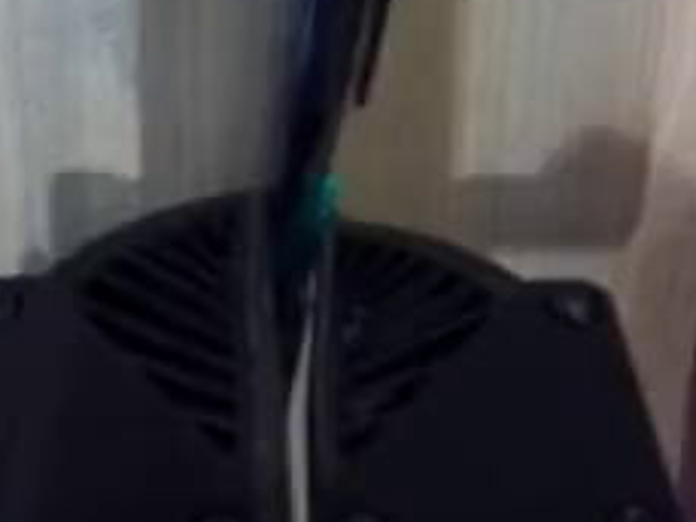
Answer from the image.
depth of the spot at column 80, row 150 ... 20.3 centimeters
real distance the spot at column 192, row 10 to the spot at column 80, row 150 ... 3.4 centimeters
farther from camera (the spot at column 600, row 465 vs the spot at column 557, row 223) ... The spot at column 557, row 223
camera-to-spot at column 648, row 383 distance ... 23.1 centimeters
the spot at column 192, row 10 depth estimate ... 19.3 centimeters
the spot at column 399, row 92 depth (from camera) ... 20.2 centimeters
the spot at column 290, row 98 distance from viewpoint ... 19.3 centimeters
measured distance the spot at column 648, row 383 to the spot at column 399, row 92 ... 8.0 centimeters
